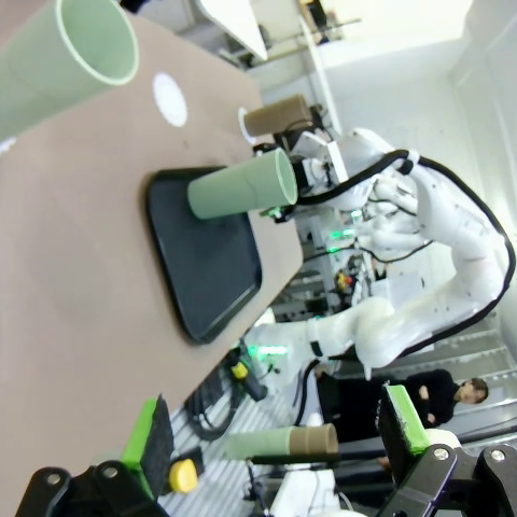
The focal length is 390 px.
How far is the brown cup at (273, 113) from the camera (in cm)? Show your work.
Physical span ≈ 7.7 cm
Endpoints: (270, 103), (280, 133)
Span in pixels = √((280 − 270)² + (133 − 103)²) = 32 px
Depth = focal length × physical span / span in pixels = 390 × 7.7 / 32 = 93.8 cm
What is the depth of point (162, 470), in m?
0.107
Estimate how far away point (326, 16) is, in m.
3.613
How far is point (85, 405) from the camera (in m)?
0.355
